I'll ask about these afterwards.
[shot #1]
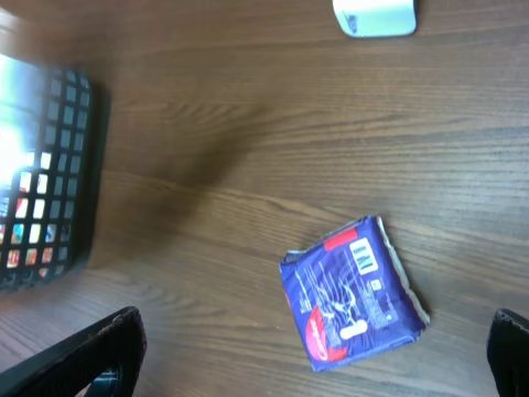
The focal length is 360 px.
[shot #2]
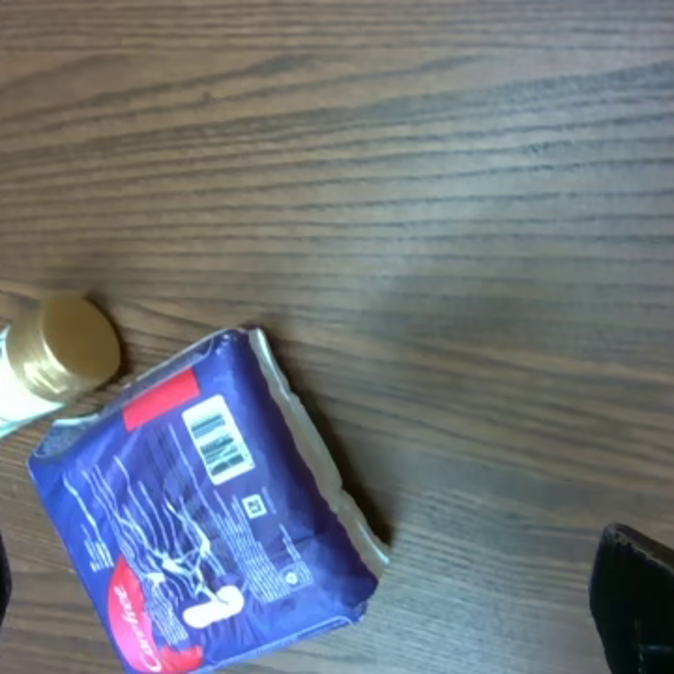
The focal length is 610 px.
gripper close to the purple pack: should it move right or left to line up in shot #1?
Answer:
right
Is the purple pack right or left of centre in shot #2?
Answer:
left
